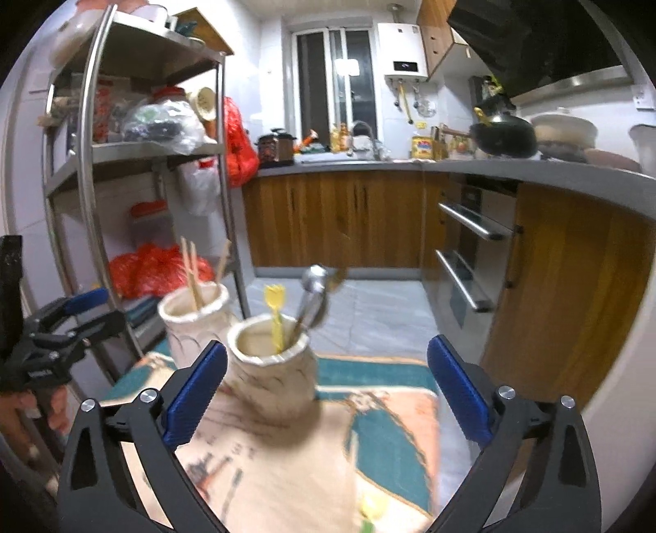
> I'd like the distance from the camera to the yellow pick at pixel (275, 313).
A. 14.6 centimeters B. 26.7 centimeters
B
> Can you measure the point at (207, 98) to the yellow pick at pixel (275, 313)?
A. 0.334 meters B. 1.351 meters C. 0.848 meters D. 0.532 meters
B
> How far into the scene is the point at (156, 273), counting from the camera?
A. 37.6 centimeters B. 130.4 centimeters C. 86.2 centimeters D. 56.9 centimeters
D
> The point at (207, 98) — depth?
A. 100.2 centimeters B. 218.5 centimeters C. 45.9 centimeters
A
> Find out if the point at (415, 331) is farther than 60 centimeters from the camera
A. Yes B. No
A
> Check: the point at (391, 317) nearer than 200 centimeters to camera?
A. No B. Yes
B
